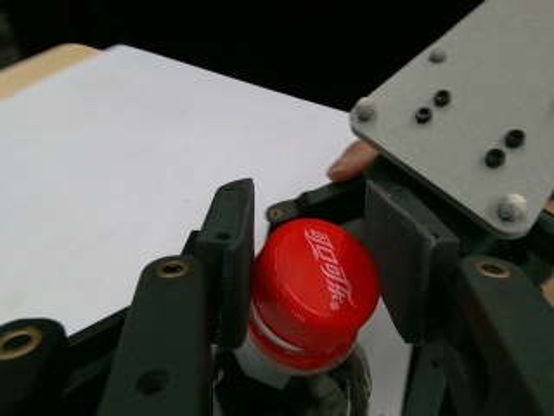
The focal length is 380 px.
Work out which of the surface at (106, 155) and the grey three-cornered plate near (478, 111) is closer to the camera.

the grey three-cornered plate near (478, 111)

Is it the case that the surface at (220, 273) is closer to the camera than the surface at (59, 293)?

yes

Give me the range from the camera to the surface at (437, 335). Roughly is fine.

83 millimetres

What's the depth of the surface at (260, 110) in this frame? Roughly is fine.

484 millimetres

